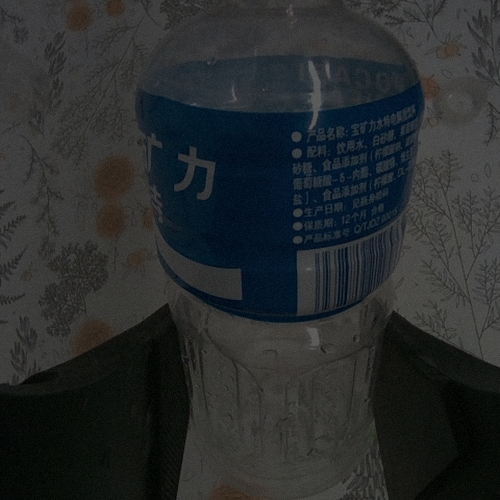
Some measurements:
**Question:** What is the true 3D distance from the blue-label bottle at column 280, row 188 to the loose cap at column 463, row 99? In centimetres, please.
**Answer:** 31.1 centimetres.

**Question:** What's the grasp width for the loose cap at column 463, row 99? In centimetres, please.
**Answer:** 4.3 centimetres.

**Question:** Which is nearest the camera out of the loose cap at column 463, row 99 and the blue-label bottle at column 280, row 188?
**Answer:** The blue-label bottle.

